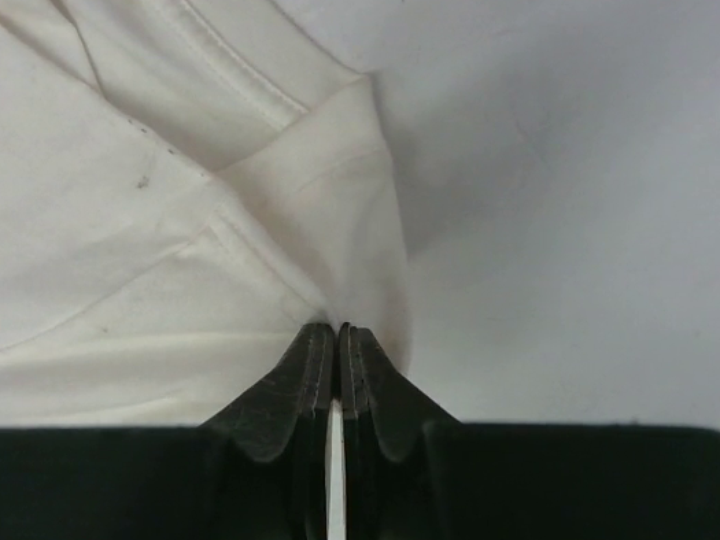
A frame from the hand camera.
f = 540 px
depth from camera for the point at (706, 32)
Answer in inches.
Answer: about 6.9 in
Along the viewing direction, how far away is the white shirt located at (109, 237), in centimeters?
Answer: about 18.0 cm
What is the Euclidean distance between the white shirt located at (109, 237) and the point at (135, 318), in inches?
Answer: about 1.2 in
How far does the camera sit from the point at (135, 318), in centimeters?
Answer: about 18.7 cm
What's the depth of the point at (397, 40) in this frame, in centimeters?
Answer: about 17.1 cm
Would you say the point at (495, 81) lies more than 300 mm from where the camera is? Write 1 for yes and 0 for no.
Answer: 0
